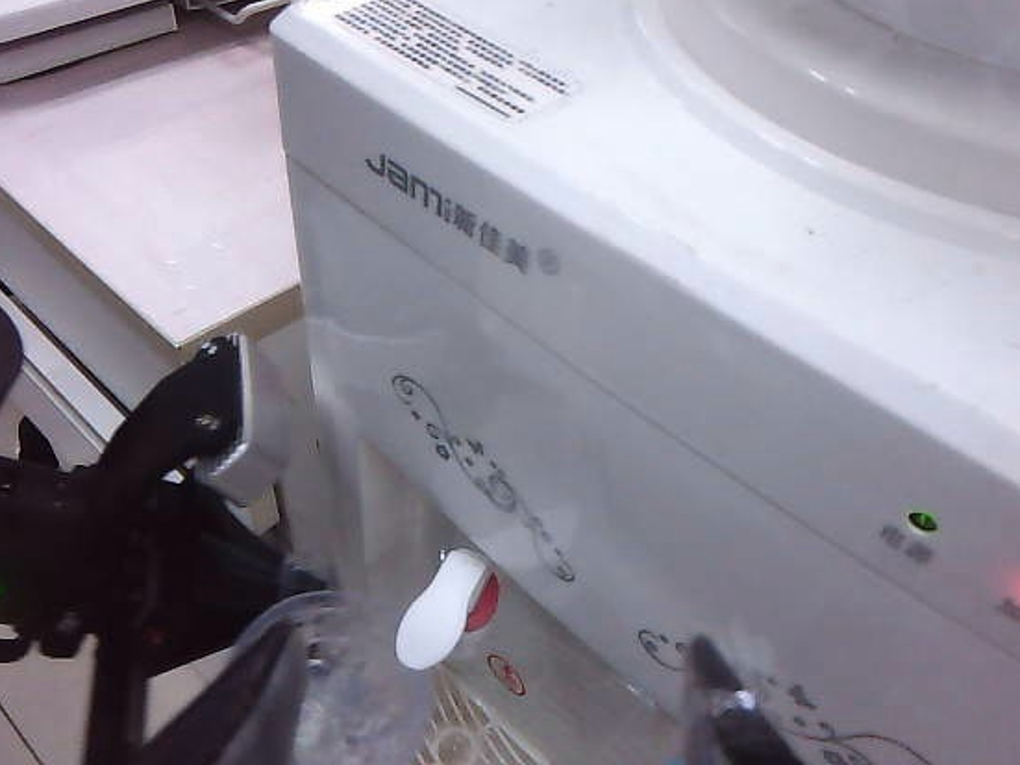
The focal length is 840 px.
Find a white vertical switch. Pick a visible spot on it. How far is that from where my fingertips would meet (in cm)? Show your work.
Where the fingertips would meet: pixel (489, 645), depth ≈ 9.6 cm
White vertical switch: pixel (441, 608), depth ≈ 28.3 cm
Forward = object depth - fingertip depth = 28.3 - 9.6 = 18.7 cm
Right of the fingertips ≈ -3.3 cm
Down from the fingertips ≈ 6.0 cm
Distance = sqrt(forward^2 + right^2 + down^2) = sqrt(18.7^2 + (-3.3)^2 + 6.0^2) = 19.9 cm
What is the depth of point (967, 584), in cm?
16.1
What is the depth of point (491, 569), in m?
0.304
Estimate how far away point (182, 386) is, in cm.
31.2
